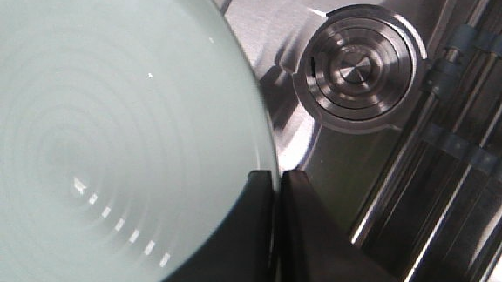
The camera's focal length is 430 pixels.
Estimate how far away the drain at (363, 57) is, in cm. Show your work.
Physical span ~ 13.4 cm
Endpoints: (334, 128), (384, 8)
Span in pixels = sqrt((384 - 334)**2 + (128 - 8)**2) = 130 px
Depth = focal length * physical span / span in pixels = 430 * 13.4 / 130 = 44.3 cm
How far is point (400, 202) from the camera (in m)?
0.38
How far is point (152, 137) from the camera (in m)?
0.15
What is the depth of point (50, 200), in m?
0.17
